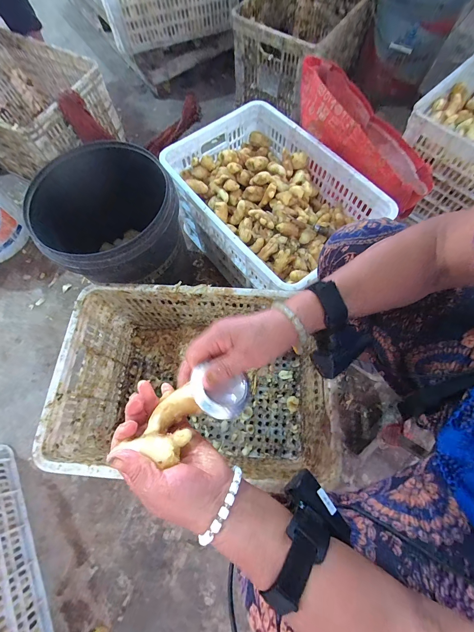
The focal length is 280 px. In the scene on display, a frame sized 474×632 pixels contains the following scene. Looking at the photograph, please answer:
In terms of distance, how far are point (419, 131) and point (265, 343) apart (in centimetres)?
85.2

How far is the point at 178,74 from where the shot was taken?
45.54 inches

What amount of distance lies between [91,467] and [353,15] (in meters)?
1.565

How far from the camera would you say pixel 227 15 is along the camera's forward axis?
1038mm

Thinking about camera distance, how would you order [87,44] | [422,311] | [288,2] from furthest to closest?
[87,44] → [288,2] → [422,311]

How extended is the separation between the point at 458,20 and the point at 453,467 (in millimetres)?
1572

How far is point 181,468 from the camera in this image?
0.838 feet

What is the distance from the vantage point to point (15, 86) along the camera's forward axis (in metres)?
1.041

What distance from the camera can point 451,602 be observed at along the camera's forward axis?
0.277m

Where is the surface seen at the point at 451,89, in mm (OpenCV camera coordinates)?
(641, -678, 825)

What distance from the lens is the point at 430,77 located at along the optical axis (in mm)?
1347

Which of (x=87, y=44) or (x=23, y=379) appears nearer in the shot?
(x=23, y=379)

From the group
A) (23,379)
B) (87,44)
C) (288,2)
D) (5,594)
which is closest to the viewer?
(5,594)

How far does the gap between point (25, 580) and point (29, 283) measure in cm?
78.5

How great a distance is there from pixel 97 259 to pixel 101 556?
0.690 m

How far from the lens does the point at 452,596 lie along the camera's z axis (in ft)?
0.927

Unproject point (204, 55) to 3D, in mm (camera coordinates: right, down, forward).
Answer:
(-137, -1090, 1152)

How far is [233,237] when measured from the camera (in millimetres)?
620

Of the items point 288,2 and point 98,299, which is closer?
point 98,299

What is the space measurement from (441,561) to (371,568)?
0.104m

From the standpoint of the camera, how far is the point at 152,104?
116.8 cm

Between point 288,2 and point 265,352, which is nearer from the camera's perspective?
point 265,352

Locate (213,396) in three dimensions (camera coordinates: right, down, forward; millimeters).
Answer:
(-23, 79, 273)
